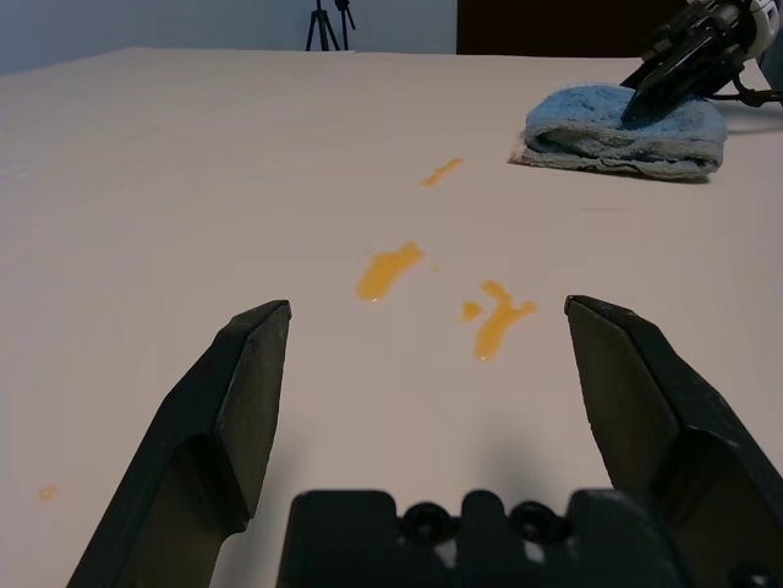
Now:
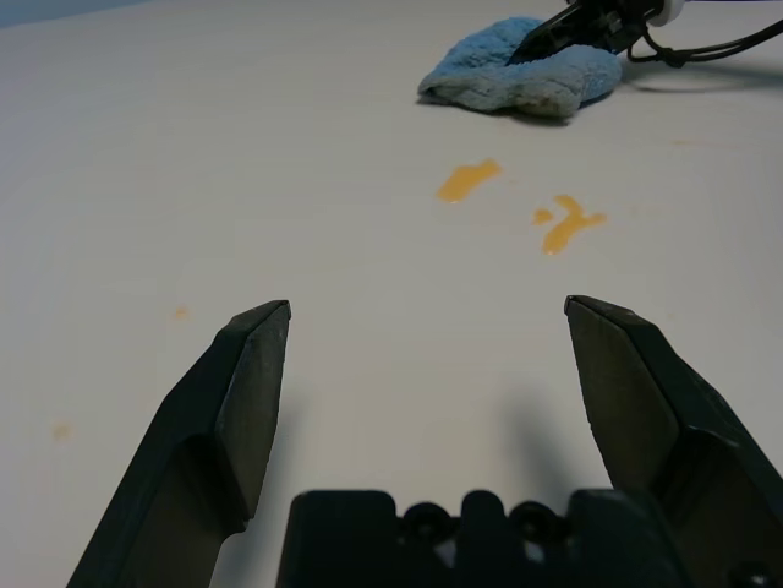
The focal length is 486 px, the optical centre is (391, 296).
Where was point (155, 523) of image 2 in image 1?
on the gripper
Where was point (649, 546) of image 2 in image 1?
on the gripper
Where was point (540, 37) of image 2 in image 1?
moved
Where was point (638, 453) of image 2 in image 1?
on the gripper
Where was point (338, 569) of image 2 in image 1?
on the gripper
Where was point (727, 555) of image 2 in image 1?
on the gripper
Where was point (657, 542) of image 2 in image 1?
on the gripper
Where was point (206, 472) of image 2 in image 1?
on the gripper
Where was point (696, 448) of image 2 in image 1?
on the gripper
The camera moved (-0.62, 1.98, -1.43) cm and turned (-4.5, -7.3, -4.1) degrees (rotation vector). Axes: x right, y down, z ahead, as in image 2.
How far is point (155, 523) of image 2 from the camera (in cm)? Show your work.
Same point in image 1: it moves with the camera, so can't triangulate
Estimated depth ≈ 6.5 cm
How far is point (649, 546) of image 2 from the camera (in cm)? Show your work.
Same point in image 1: it moves with the camera, so can't triangulate
Estimated depth ≈ 5.7 cm
